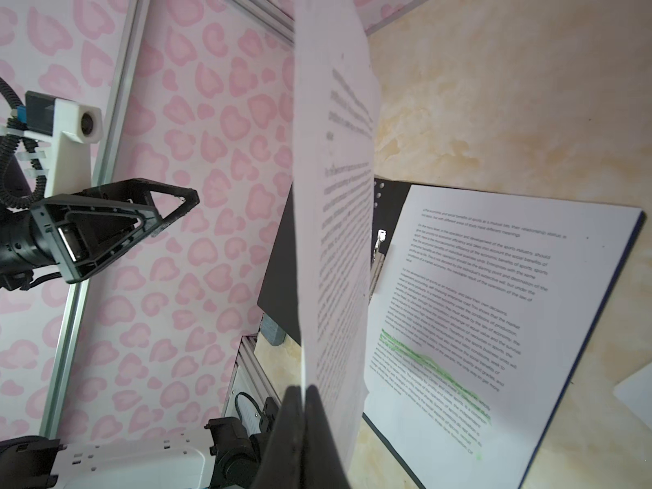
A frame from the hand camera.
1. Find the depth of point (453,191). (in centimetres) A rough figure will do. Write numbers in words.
Thirty-four centimetres
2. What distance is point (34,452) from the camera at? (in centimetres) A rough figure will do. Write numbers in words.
Thirty centimetres
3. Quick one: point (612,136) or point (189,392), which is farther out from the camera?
Point (189,392)
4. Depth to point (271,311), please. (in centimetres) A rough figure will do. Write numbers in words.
Fifty-seven centimetres
